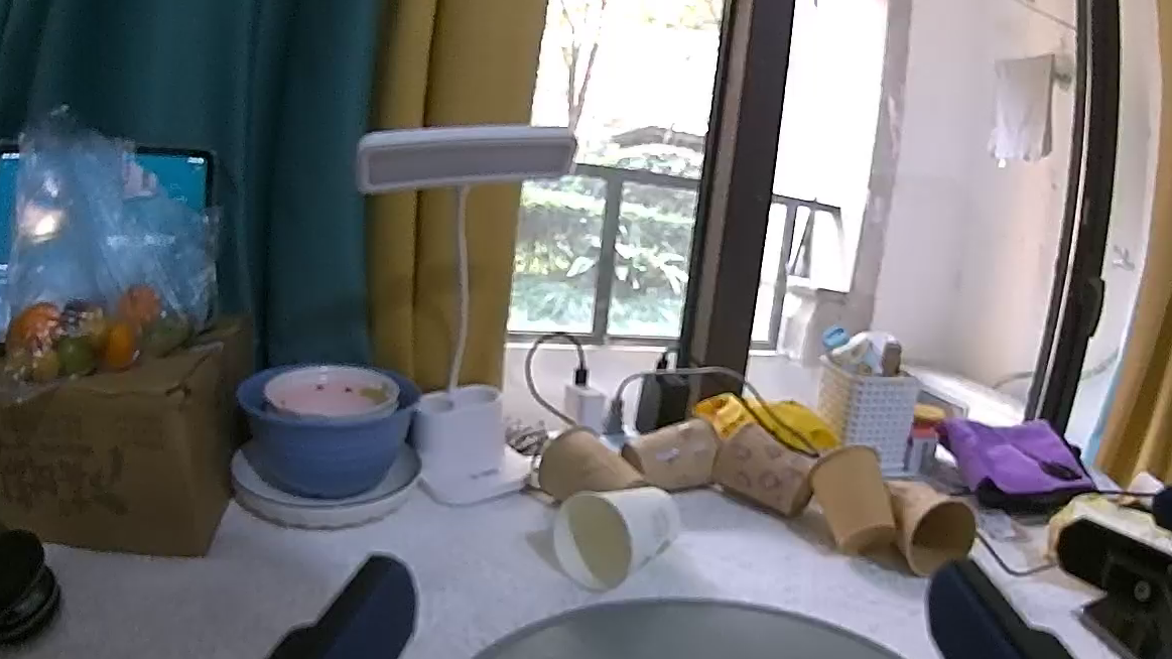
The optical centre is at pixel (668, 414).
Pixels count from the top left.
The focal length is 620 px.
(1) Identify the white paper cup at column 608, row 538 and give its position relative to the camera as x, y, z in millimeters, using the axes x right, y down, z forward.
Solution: (-41, 103, 425)
